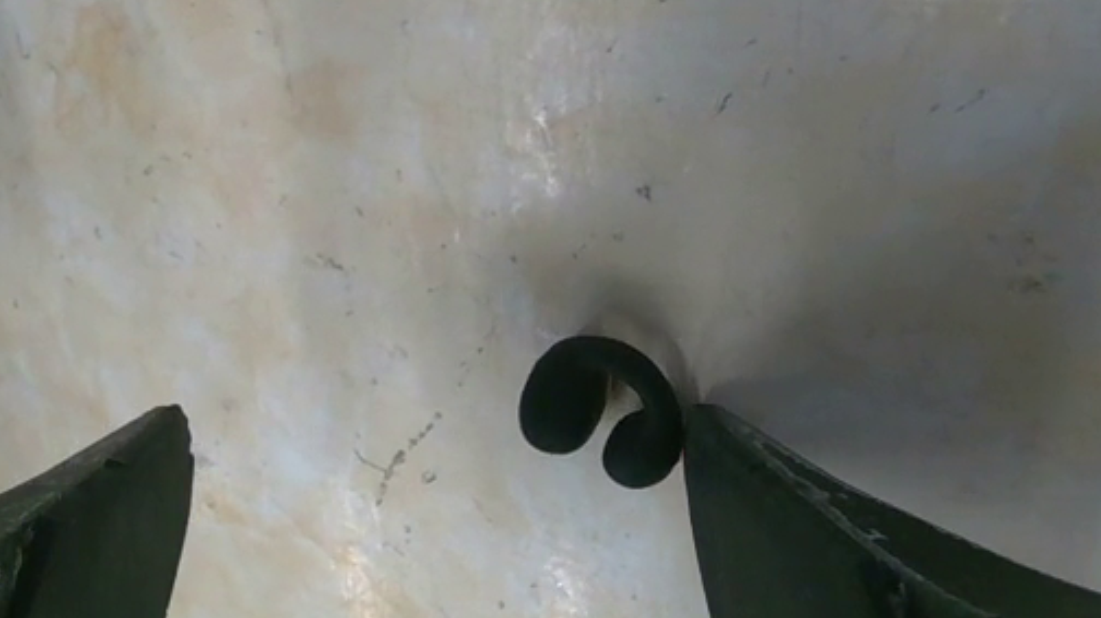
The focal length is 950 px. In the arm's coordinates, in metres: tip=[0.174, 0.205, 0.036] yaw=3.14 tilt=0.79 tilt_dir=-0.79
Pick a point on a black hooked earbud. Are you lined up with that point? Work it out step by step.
Black hooked earbud: at (582, 363)
Going straight down, the gripper lands at: (521, 370)
Gap right in the picture ≈ 0.014 m
Gap up in the picture ≈ 0.007 m
Picture right, in the arm's axes = (cos(yaw), sin(yaw)) = (cos(3.14), sin(3.14)) = (-1.000, 0.002)
Picture up, in the arm's axes = (-sin(yaw), cos(yaw)) = (-0.002, -1.000)
Move = gap right × picture right + gap up × picture up = 0.014 × (-1.000, 0.002) + 0.007 × (-0.002, -1.000) = (-0.014, -0.007) m
New position = tip + move = (0.174, 0.205) + (-0.014, -0.007) = (0.160, 0.198) m
Distance to move = √((-0.014)² + (-0.007)²) = 0.016 m
Lined up (within 0.02 m)? 0.016 < 0.02, so yes
